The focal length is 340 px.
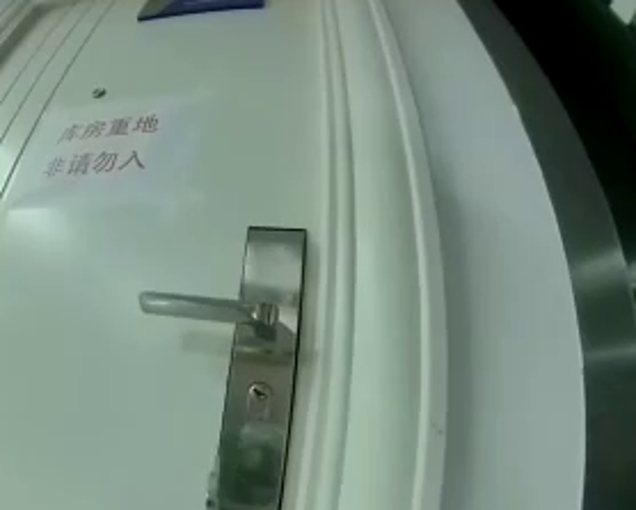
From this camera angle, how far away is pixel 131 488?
0.253m

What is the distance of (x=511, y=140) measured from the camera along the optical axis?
489 millimetres

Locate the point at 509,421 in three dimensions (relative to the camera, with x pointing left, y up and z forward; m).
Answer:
(-0.186, -0.143, 0.296)

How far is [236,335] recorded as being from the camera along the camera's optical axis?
0.342 metres

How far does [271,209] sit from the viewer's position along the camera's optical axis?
0.431 meters

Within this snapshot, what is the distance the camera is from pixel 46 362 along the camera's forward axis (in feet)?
1.000

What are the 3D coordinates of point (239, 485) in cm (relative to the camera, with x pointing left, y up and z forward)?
(6.3, -21.1, 26.6)

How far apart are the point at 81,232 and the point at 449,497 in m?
0.517

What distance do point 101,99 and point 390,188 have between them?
1.706 feet

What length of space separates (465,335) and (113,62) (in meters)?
0.762

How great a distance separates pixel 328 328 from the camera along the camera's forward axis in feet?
1.084

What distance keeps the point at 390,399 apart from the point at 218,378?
167 mm

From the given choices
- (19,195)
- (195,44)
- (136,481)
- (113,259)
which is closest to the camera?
(136,481)

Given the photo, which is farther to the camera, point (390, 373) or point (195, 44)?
point (195, 44)

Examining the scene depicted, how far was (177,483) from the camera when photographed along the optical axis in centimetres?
26.3

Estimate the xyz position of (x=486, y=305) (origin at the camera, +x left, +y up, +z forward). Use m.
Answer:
(-0.171, -0.045, 0.351)

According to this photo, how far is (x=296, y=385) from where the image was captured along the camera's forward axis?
0.322 m

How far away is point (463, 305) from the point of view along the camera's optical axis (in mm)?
347

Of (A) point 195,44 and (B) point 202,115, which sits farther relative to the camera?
(A) point 195,44

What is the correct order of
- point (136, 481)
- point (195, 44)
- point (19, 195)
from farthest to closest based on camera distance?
point (195, 44) > point (19, 195) > point (136, 481)

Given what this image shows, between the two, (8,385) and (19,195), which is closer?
(8,385)

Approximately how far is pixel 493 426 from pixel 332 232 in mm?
247

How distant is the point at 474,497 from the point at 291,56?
2.213 ft
